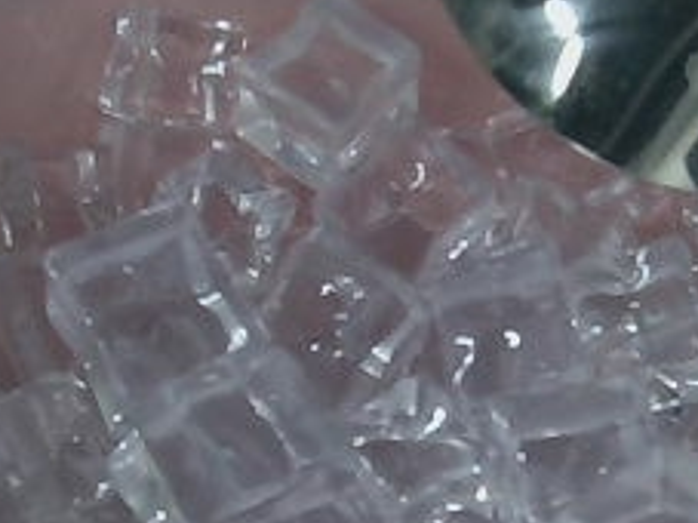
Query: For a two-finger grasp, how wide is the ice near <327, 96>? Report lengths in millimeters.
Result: Approx. 31 mm
